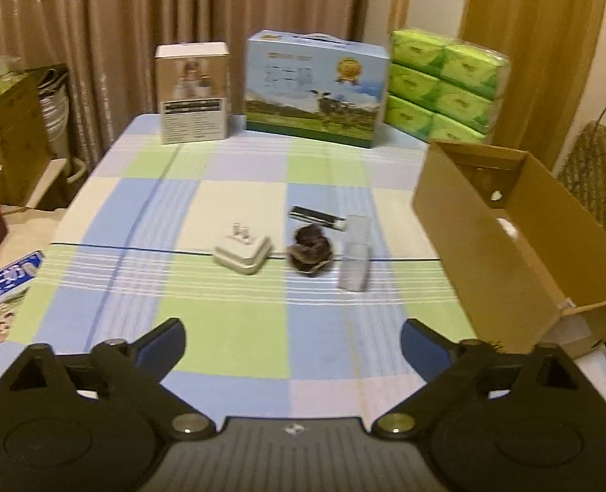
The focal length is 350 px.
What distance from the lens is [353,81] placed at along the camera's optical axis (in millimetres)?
617

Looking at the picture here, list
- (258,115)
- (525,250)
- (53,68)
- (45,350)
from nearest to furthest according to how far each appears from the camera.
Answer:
(45,350)
(525,250)
(258,115)
(53,68)

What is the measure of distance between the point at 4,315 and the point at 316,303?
57.5 centimetres

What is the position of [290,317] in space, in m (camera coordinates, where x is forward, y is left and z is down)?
(0.389, 0.014, 0.080)

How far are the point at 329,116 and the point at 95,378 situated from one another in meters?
0.672

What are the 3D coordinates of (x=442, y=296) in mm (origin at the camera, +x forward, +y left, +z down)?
(433, -182, 67)

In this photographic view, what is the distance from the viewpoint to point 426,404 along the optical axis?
0.067 m

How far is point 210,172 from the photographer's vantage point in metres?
0.585

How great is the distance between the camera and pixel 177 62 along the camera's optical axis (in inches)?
21.17

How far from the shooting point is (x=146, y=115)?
73.7 cm

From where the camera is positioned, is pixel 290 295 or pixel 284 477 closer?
pixel 284 477

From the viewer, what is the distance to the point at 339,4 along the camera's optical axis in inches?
48.93

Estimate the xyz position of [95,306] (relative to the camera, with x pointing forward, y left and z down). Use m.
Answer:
(0.359, 0.243, 0.073)

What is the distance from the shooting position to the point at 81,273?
0.390 metres

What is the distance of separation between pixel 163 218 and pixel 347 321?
0.981ft

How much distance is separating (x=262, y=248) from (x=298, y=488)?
0.393 m

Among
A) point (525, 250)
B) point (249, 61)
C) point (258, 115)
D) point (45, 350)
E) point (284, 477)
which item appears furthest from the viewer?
point (258, 115)

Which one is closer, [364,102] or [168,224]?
[168,224]

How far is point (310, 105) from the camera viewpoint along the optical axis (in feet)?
2.171

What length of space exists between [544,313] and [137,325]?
417mm

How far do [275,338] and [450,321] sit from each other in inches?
8.44

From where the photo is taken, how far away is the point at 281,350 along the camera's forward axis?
0.355 metres

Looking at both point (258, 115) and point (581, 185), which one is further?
point (581, 185)
